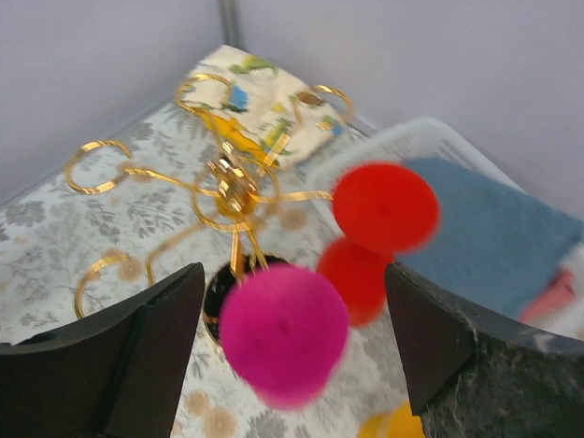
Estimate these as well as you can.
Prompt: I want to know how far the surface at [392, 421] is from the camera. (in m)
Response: 0.313 m

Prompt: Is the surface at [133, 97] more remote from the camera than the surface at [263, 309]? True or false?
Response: true

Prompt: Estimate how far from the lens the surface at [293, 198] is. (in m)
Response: 0.623 m

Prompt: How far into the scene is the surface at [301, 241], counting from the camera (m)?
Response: 0.585 m

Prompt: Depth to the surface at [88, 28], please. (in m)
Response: 0.599 m

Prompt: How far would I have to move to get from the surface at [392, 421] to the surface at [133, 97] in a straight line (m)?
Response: 0.724 m

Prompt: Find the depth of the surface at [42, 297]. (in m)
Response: 0.534 m

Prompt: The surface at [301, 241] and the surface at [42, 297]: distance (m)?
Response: 0.392 m

